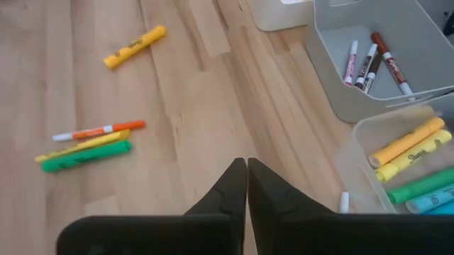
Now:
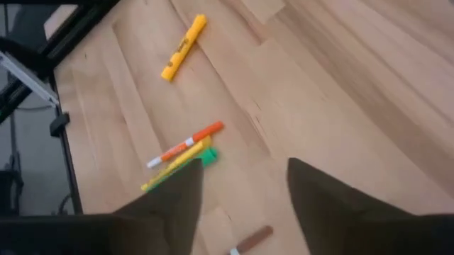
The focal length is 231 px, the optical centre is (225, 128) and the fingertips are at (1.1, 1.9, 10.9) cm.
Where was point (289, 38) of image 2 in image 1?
[225, 77]
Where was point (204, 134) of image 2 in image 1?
[125, 126]
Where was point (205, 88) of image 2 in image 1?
[141, 88]
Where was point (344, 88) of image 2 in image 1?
[249, 128]
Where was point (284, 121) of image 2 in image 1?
[197, 138]
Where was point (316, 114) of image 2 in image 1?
[223, 140]
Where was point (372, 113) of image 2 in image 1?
[261, 152]
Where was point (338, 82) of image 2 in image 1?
[246, 122]
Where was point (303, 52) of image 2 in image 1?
[231, 92]
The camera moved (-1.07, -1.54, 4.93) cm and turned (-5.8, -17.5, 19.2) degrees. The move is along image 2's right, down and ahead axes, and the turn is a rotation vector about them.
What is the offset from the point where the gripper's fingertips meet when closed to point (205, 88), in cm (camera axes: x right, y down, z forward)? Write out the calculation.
Match in image 1: (141, 88)
Lens distortion: small
With the camera's turn undone = (141, 88) rotated by (5.8, 17.5, -19.2) degrees = (201, 84)
Parallax in x = 201 − 205 = -4 px, too small to triangulate
Depth by eye ≈ 34.8 cm
Right of the camera = (x − centre x) × depth ÷ focal length = (205 − 225) × 34.8 ÷ 231 = -3.0 cm
Down from the camera = (y − centre y) × depth ÷ focal length = (88 − 128) × 34.8 ÷ 231 = -6.0 cm
Offset = (right, down, depth) − fingertips = (-3.0, -6.0, 34.8) − (1.1, 1.9, 10.9) = (-4.1, -7.9, 23.9) cm
Between the fingers? no
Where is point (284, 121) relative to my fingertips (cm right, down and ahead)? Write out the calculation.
Match in image 1: (197, 138)
Lens distortion: small
With the camera's turn undone = (197, 138) rotated by (5.8, 17.5, -19.2) degrees = (268, 112)
Parallax in x = 268 − 284 = -16 px
Pixels from centre = 268 − 225 = 43 px
Depth = (focal length × move right − pixels from centre × move ahead) ÷ parallax = (231 × (-1.07) − 43 × 4.93) ÷ (-16) = (-247.17 − 211.99) ÷ (-16) = -459.16 ÷ (-16) = 28.7 cm
Right of the camera = (x − centre x) × depth ÷ focal length = (284 − 225) × 28.7 ÷ 231 = 7.3 cm
Down from the camera = (y − centre y) × depth ÷ focal length = (121 − 128) × 28.7 ÷ 231 = -0.9 cm
Offset = (right, down, depth) − fingertips = (7.3, -0.9, 28.7) − (1.1, 1.9, 10.9) = (6.2, -2.8, 17.8) cm
Between the fingers? no
